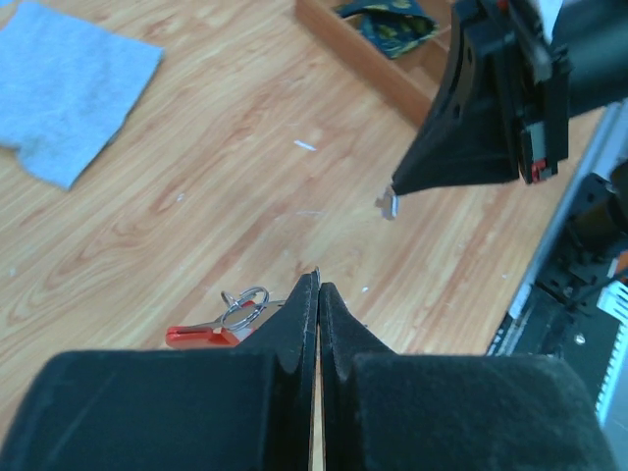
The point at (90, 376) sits 33 mm from the camera.
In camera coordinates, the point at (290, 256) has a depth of 400 mm.
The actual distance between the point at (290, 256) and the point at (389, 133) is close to 211 mm.
